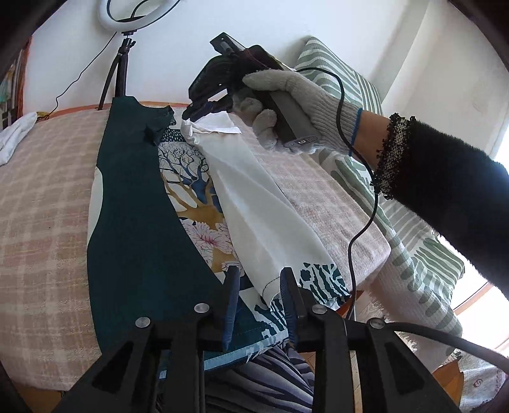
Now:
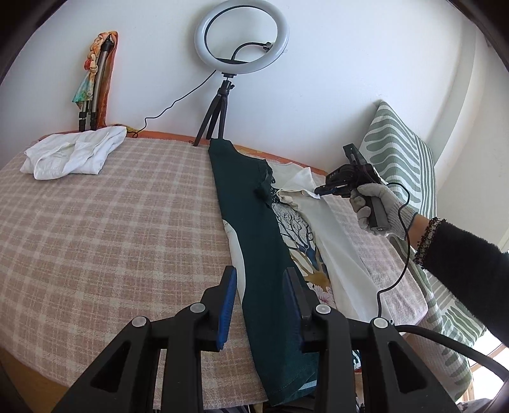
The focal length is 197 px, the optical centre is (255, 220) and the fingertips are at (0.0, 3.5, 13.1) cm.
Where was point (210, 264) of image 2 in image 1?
[70, 215]
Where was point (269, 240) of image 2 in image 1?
[141, 176]
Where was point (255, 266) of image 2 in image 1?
[114, 204]
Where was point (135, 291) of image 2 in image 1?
[10, 257]
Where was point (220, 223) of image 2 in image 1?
[93, 171]
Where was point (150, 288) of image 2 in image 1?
[19, 251]
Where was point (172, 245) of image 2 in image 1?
[43, 203]
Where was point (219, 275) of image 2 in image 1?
[75, 224]
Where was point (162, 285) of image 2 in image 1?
[28, 246]
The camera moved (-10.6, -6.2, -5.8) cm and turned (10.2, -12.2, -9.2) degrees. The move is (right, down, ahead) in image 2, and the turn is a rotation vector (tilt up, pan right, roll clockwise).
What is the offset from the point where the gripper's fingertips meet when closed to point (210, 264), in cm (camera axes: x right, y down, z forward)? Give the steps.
In image 1: (70, 215)
Lens distortion: too large to triangulate
Estimated depth ≈ 23.6 cm
Right of the camera ≈ -5.7 cm
Down from the camera ≈ 5.6 cm
From the fingertips = (right, down, depth) − fingertips = (-5.7, 5.6, 23.6) − (0.0, 3.5, 13.1) = (-5.7, 2.1, 10.5) cm
If I closed now, would that point be between the fingertips? no
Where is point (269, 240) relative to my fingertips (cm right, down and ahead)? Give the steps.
In image 1: (141, 176)
Lens distortion: too large to triangulate
Estimated depth ≈ 29.8 cm
Right of the camera = (x − centre x) × depth ÷ focal length = (269 − 255) × 29.8 ÷ 197 = 2.1 cm
Down from the camera = (y − centre y) × depth ÷ focal length = (240 − 220) × 29.8 ÷ 197 = 3.0 cm
From the fingertips = (right, down, depth) − fingertips = (2.1, 3.0, 29.8) − (0.0, 3.5, 13.1) = (2.1, -0.5, 16.7) cm
If I closed now, would that point be between the fingertips? no
